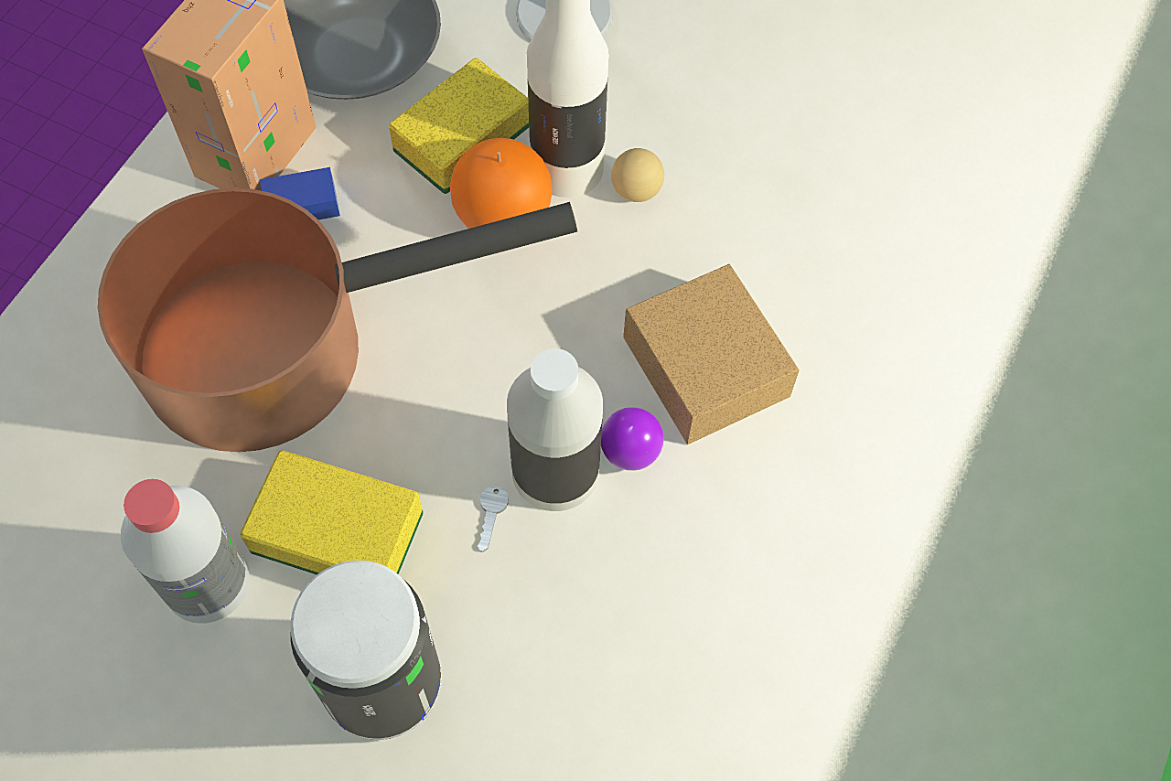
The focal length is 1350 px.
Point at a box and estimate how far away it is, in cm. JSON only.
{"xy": [709, 353], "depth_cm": 97.9}
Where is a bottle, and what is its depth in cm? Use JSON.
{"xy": [554, 432], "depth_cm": 86.5}
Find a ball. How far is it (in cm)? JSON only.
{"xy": [631, 439], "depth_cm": 94.9}
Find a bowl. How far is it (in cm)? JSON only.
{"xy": [361, 43], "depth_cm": 115.8}
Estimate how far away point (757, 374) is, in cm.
97.2
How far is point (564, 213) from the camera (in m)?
0.937
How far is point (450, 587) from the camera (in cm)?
94.3
